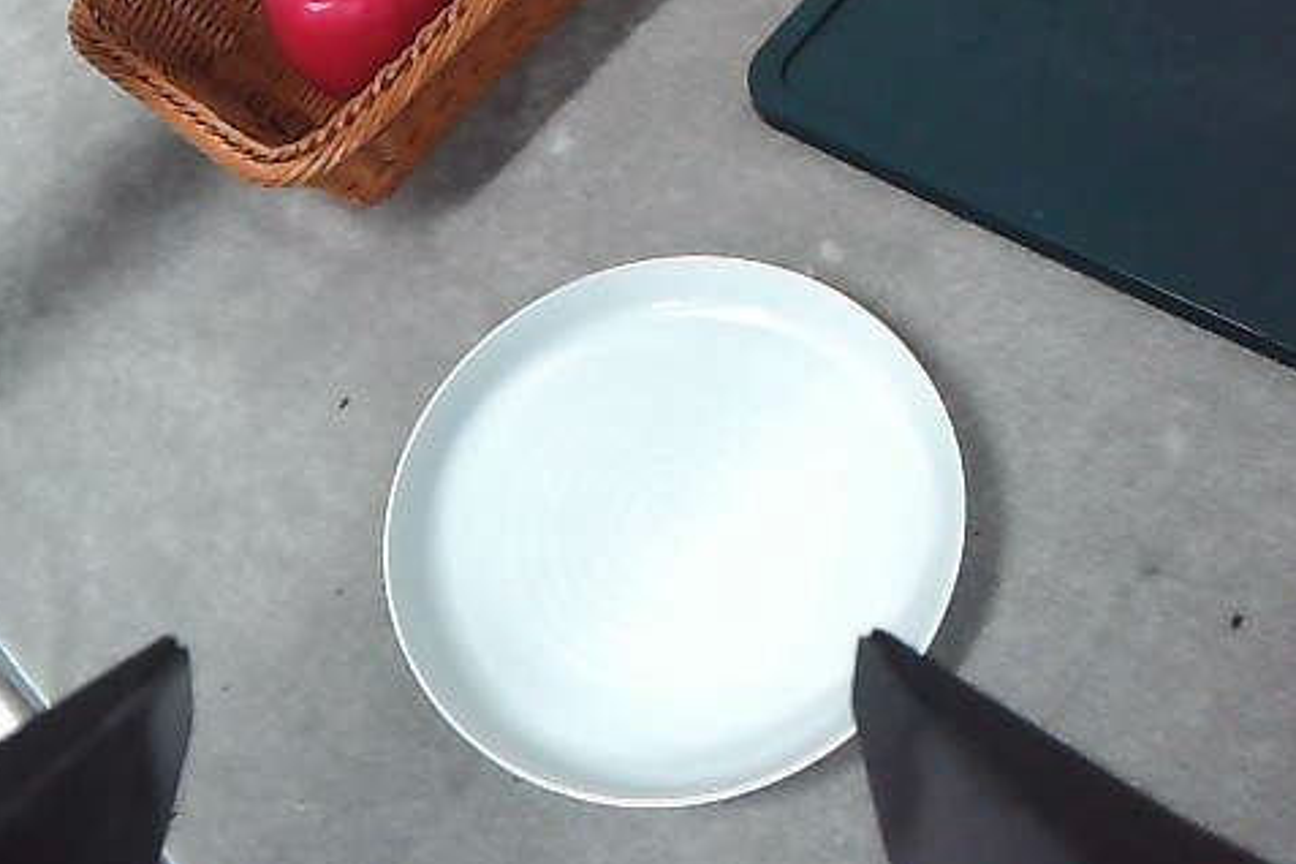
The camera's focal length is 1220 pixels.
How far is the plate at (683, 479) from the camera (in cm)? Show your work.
Actual span ≈ 18.2 cm
Edges: (480, 748), (862, 309)
Apparent span = √((862 - 480)² + (748 - 309)²) = 582 px
Depth = focal length · actual span / apparent span = 1220 · 18.2 / 582 = 38.2 cm
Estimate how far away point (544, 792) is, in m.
0.370
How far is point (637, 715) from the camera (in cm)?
36.8
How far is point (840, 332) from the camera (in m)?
0.399
